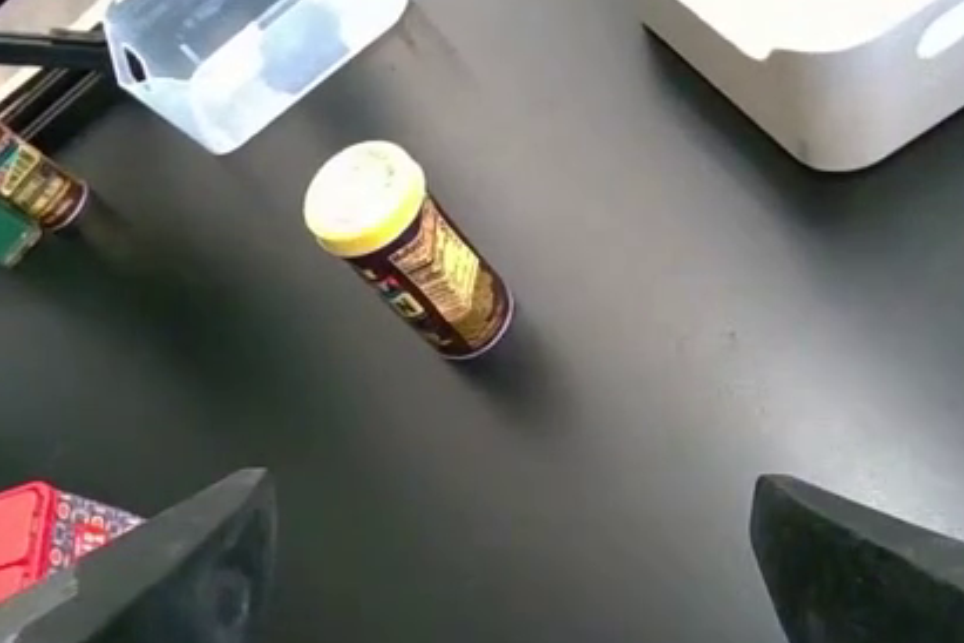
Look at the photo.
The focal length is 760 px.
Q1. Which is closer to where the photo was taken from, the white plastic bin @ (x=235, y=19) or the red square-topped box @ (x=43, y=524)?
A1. the red square-topped box

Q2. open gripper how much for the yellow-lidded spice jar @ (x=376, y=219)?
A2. 0.043 metres

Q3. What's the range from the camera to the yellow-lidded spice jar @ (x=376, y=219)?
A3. 0.293 metres

